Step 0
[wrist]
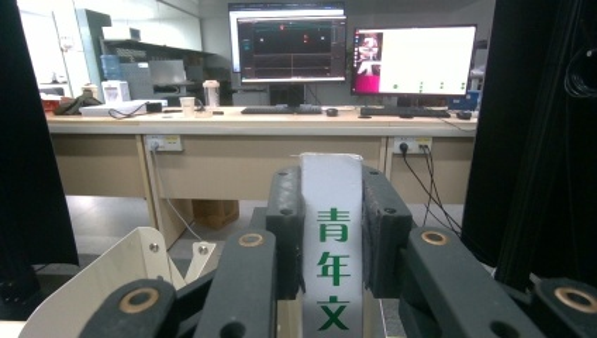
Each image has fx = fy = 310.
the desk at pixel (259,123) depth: 1.44 m.
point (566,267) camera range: 1.09 m.
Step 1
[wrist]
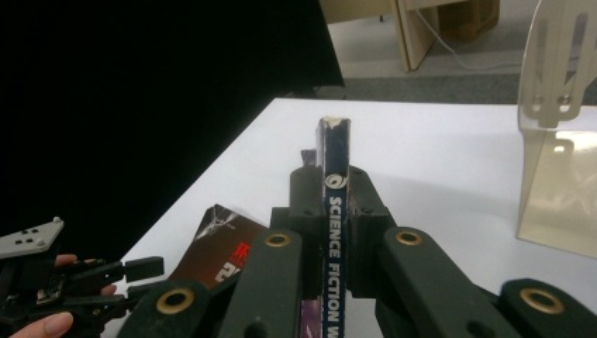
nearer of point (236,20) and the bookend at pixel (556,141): The bookend at pixel (556,141).
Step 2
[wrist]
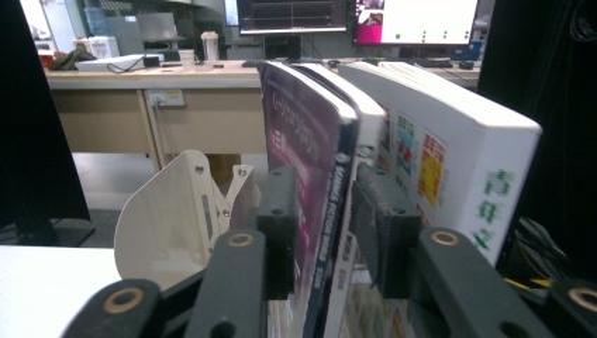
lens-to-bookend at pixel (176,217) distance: 0.31 m.
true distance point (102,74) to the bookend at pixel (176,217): 1.50 m.
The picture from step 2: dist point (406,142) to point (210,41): 1.70 m.
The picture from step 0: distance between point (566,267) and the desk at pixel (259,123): 1.32 m.
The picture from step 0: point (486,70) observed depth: 1.04 m.
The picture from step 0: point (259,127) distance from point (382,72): 0.76 m.
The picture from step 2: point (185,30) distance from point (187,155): 4.88 m.
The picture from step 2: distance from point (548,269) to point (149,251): 1.55 m.
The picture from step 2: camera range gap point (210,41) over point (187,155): 1.31 m.
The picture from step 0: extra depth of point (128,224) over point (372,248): 1.93 m.
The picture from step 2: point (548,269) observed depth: 1.24 m.
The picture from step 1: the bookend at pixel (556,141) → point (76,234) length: 1.30 m.
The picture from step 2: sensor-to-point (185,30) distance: 4.48 m.
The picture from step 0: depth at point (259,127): 1.43 m.
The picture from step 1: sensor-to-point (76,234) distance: 1.06 m.
